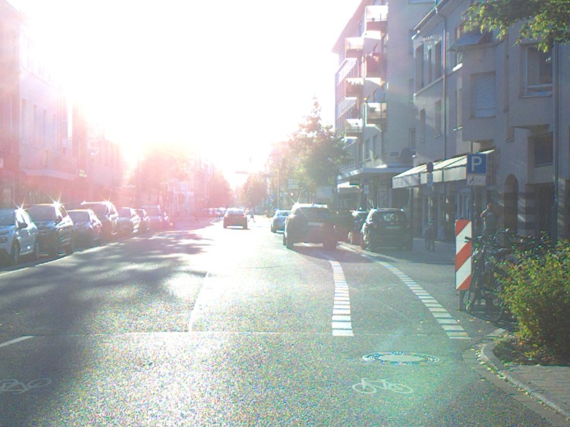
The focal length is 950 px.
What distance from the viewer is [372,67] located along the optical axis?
62.2 metres

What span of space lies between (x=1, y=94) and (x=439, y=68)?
2087 cm

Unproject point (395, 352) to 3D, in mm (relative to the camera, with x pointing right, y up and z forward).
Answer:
(1190, -1421, 10172)

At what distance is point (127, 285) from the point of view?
59.4 feet

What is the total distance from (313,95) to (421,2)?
922 cm

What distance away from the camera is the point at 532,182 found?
105 ft

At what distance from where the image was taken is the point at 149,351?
10.0 meters

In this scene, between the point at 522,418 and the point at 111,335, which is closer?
the point at 522,418

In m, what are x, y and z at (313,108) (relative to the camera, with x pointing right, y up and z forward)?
(1.90, 6.71, 63.41)

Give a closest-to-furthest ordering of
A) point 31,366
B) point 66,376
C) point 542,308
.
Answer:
1. point 66,376
2. point 31,366
3. point 542,308

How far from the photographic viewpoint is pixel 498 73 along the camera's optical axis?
35565 millimetres

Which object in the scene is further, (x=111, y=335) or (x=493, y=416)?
(x=111, y=335)

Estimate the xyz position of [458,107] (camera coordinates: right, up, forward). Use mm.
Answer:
(7683, 4457, 41762)

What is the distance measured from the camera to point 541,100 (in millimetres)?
29769

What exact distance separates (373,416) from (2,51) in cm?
3772

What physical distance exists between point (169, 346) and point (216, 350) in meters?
0.58

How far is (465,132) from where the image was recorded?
36.9 m

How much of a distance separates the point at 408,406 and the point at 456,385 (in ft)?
3.65

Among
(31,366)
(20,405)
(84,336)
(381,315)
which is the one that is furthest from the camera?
(381,315)

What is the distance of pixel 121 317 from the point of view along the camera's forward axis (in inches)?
506

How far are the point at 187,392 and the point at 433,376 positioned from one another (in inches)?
93.5

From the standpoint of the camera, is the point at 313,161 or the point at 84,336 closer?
the point at 84,336

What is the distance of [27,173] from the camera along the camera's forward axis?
146 feet
